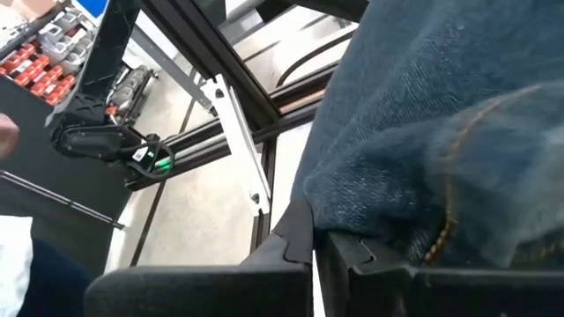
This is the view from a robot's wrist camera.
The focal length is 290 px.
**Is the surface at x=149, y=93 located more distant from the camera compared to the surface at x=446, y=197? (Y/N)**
Y

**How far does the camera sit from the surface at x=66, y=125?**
37.9 centimeters

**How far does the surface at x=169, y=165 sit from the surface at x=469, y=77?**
42.2 centimeters

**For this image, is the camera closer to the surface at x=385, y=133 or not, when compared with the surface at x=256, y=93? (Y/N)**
Y

